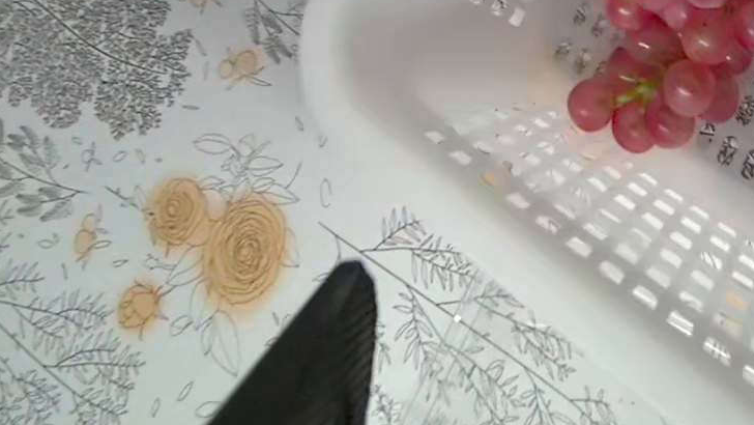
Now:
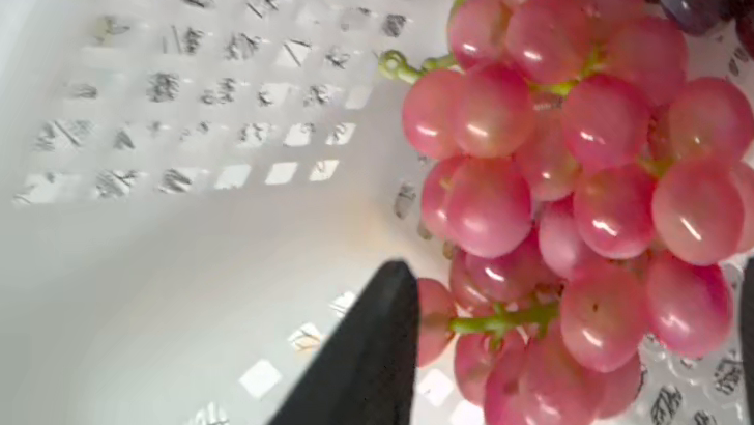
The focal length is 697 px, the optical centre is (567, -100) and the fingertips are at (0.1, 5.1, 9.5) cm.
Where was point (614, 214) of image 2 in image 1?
out of view
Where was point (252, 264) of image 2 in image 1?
[484, 57]
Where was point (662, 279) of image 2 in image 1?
[740, 13]
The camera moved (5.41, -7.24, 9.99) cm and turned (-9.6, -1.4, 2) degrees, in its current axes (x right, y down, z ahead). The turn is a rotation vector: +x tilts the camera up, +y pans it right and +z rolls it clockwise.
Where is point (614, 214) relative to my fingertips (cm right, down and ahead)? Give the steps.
Match in image 1: out of view, so can't triangulate
Depth: about 13.0 cm
Right of the camera: about 0.9 cm
Down from the camera: about 5.5 cm
From the fingertips = (right, down, depth) - fingertips = (0.9, 5.5, 13.0) - (0.1, 5.1, 9.5) = (0.8, 0.4, 3.5) cm
Would closing now pinch that exact spot? no
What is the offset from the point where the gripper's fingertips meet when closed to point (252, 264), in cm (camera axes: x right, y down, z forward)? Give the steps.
Match in image 1: (484, 57)
Lens distortion: small
With the camera's turn undone = (484, 57) rotated by (9.6, 1.4, -2) degrees = (506, -60)
Parallax in y = -60 - 264 = -324 px
Pixels from centre = -60 - (-100) = 40 px
Depth = (focal length * move down - pixels from centre * move ahead) / parallax = (697 * (-7.24) - 40 * 9.99) / (-324) = (-5046.28 - 399.6) / (-324) = -5445.88 / (-324) = 16.8 cm
Right of the camera: about -7.6 cm
Down from the camera: about 8.2 cm
From the fingertips = (right, down, depth) - fingertips = (-7.6, 8.2, 16.8) - (0.1, 5.1, 9.5) = (-7.7, 3.1, 7.3) cm
Would closing now pinch that exact spot? no
